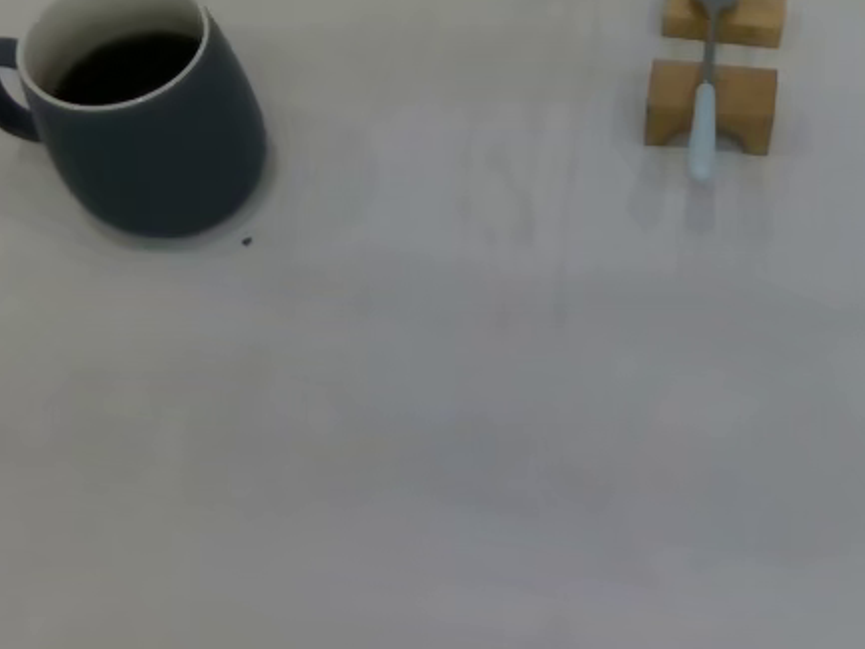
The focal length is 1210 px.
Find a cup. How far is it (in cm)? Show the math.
Position in the image: (154, 148)
Edges: (52, 161), (235, 56)
Size in the image = √((235 - 52)² + (161 - 56)²) = 211 px
Actual size ≈ 8.9 cm
Distance from the camera = focal length × actual size / size in the image = 1210 × 8.9 / 211 = 51.0 cm
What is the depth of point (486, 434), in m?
0.510
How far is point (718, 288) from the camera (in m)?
0.546
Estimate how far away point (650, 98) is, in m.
0.572
